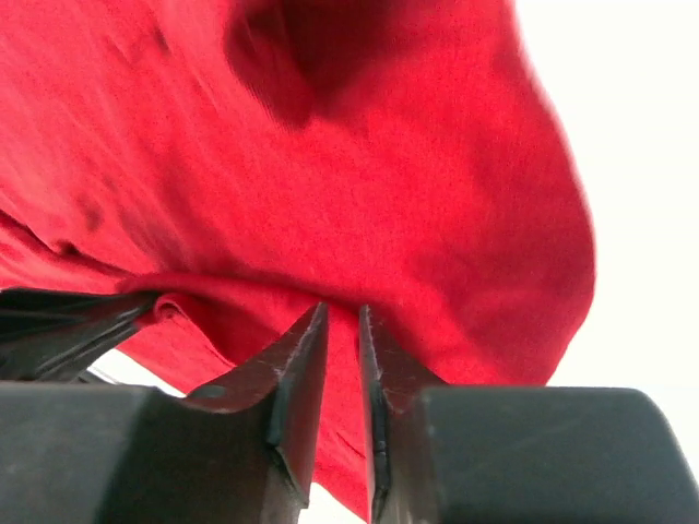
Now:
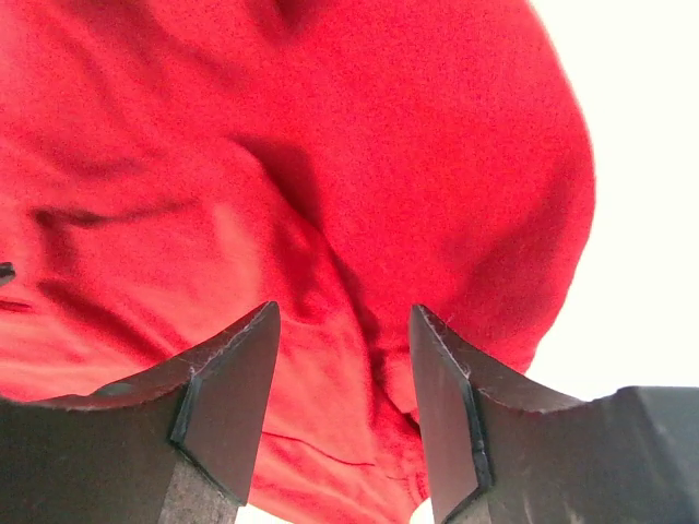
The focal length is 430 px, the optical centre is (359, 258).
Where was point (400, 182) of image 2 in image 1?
[362, 283]
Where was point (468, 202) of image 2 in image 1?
[413, 306]
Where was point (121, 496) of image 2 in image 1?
on the gripper
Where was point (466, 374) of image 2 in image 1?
on the gripper
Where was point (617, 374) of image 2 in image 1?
hidden
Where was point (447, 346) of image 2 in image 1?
on the gripper
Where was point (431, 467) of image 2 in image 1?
on the gripper
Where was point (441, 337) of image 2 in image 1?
on the gripper
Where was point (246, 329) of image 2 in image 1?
on the gripper
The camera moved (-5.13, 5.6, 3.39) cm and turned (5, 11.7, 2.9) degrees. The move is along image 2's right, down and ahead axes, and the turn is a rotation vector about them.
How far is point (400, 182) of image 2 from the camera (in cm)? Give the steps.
Match in image 1: (362, 283)
Lens distortion: small
With the camera's turn undone = (362, 283) rotated by (-5, -11.7, -2.9) degrees = (275, 324)
Shift in y = 324 − 182 = 142 px
Pixels from centre = 324 − 258 = 66 px
Depth = (focal length × move down − pixels from centre × move ahead) ÷ shift = (430 × 5.6 − 66 × 3.39) ÷ 142 = (2408 − 223.74) ÷ 142 = 2184.26 ÷ 142 = 15.4 cm
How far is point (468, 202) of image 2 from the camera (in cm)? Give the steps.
Match in image 1: (413, 306)
Lens distortion: small
With the camera's turn undone = (413, 306) rotated by (-5, -11.7, -2.9) degrees = (328, 344)
Shift in y = 344 − 202 = 142 px
Pixels from centre = 344 − 258 = 86 px
Depth = (focal length × move down − pixels from centre × move ahead) ÷ shift = (430 × 5.6 − 86 × 3.39) ÷ 142 = (2408 − 291.54) ÷ 142 = 2116.46 ÷ 142 = 14.9 cm
